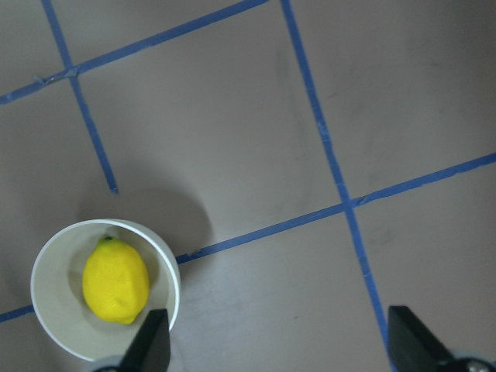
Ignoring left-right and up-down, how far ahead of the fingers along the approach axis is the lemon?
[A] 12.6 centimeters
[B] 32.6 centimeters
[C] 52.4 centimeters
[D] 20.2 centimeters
D
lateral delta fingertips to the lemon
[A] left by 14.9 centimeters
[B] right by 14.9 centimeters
A
